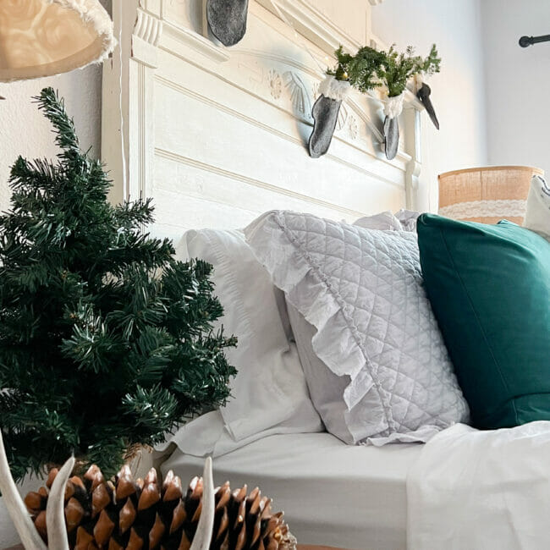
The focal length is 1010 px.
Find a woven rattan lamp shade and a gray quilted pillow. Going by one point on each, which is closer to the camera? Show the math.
Woven rattan lamp shade: at (486, 193), depth ~ 364.5 cm
Gray quilted pillow: at (365, 321), depth ~ 194.9 cm
Compare the depths: 194.9 < 364.5
Closer: gray quilted pillow
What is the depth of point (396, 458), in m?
1.819
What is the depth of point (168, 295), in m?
1.580
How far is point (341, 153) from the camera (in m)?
3.033
